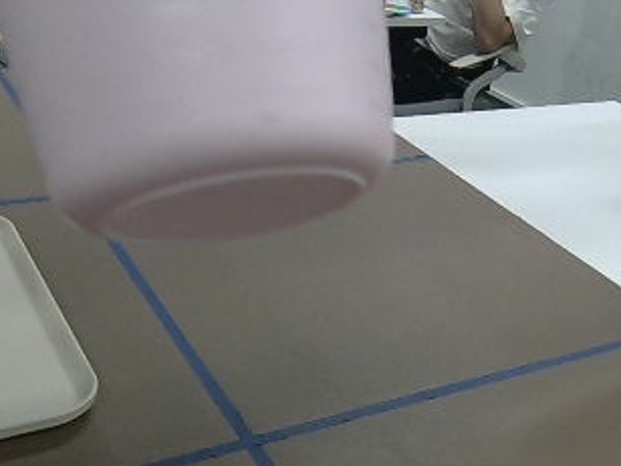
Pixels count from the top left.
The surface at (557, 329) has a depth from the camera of 75.6 centimeters.
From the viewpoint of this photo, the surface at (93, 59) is 16.6 centimeters away.
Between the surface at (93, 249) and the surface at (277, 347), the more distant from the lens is the surface at (93, 249).
